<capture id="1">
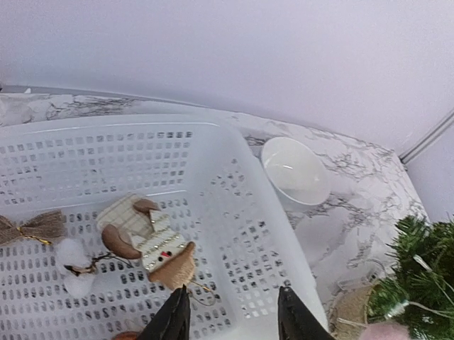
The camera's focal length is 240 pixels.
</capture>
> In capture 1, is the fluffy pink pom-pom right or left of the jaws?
right
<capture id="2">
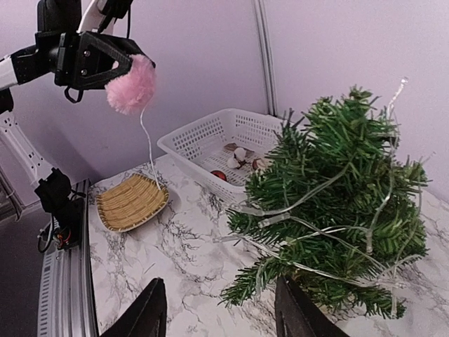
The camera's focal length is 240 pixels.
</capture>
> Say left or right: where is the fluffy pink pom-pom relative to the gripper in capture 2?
left
